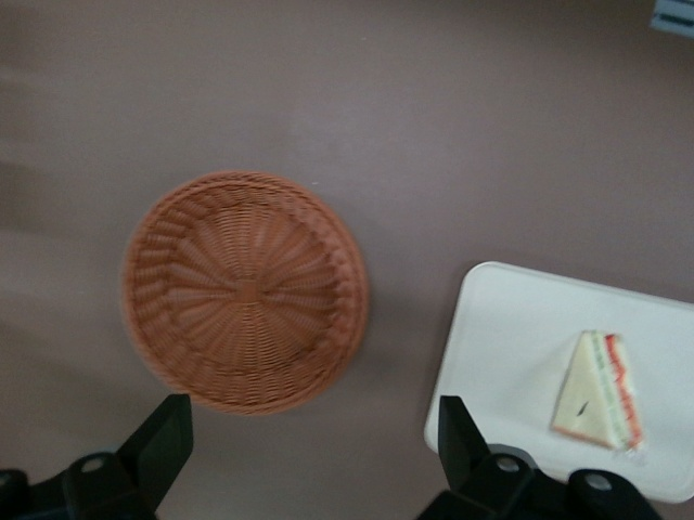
Please report the distance between the lens and the tray at pixel (x=521, y=337). (in cm) Tell me briefly. Answer: The camera is 54.4 cm from the tray at pixel (x=521, y=337).
quick q: the sandwich at pixel (x=599, y=390) under 130 cm from the cam? Answer: yes
the depth at the basket at pixel (x=244, y=291) (cm)? Tell me briefly. Answer: Maybe 53.0 cm.
Does the gap between the lens and pixel (x=97, y=287) exceed 100 cm? Answer: no
Distance, the basket at pixel (x=244, y=291) to pixel (x=378, y=366) (cm)? Tell me briefly. Answer: roughly 20.0 cm
